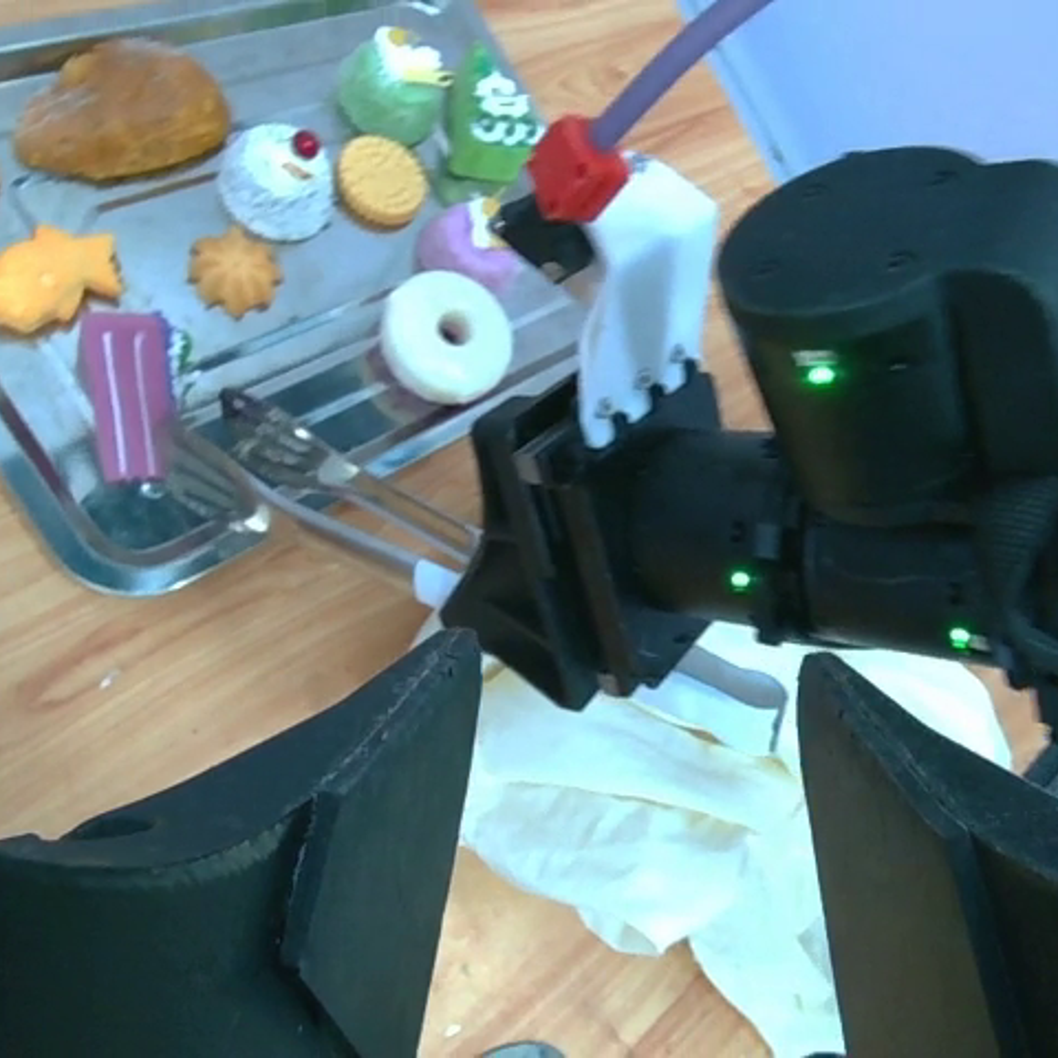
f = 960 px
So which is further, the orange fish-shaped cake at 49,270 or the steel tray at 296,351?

It's the steel tray.

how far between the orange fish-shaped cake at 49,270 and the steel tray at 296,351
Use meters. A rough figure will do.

Approximately 0.11 m.

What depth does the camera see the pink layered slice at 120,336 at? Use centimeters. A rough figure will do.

39 cm from the camera.

